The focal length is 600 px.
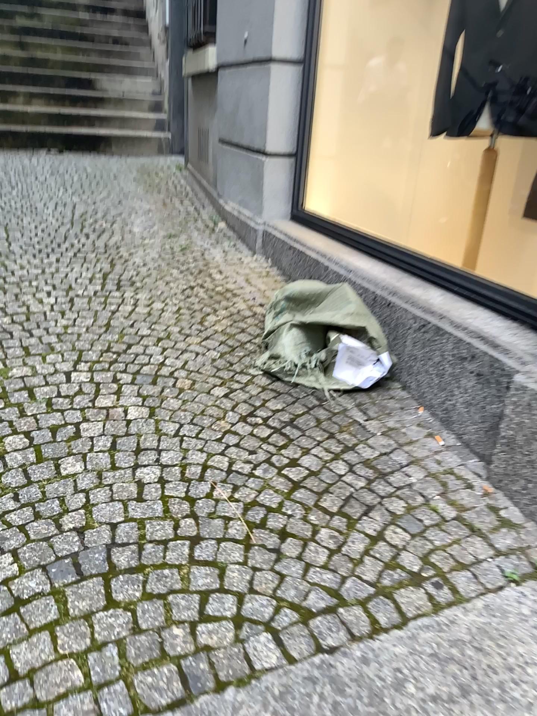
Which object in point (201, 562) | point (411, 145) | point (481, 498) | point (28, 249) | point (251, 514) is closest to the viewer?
point (201, 562)

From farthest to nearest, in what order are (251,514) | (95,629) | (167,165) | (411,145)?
(167,165)
(411,145)
(251,514)
(95,629)

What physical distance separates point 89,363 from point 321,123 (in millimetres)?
1722

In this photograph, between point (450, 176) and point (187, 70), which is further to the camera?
point (187, 70)

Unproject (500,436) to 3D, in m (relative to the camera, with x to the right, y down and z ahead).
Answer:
(0.58, 0.22, 1.50)

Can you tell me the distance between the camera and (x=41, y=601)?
3.54 feet

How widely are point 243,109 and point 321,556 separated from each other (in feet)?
8.40

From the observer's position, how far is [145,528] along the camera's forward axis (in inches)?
49.3

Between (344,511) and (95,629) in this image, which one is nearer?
(95,629)

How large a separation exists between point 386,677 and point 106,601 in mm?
505

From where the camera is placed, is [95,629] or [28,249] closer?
[95,629]

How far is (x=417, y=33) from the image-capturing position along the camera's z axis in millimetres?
2906

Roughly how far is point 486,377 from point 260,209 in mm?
1860

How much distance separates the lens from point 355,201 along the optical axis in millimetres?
3117

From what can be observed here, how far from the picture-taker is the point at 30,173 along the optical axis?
4.18 meters

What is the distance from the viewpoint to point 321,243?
240cm

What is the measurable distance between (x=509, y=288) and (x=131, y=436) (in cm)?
137

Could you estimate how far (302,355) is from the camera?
187cm

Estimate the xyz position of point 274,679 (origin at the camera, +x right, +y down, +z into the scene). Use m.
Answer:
(0.01, 0.54, 0.97)

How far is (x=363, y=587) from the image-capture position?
117 centimetres

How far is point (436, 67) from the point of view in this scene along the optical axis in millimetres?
2652

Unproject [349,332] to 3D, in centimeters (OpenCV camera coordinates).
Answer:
(26, -5, 188)

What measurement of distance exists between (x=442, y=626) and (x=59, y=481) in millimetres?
868
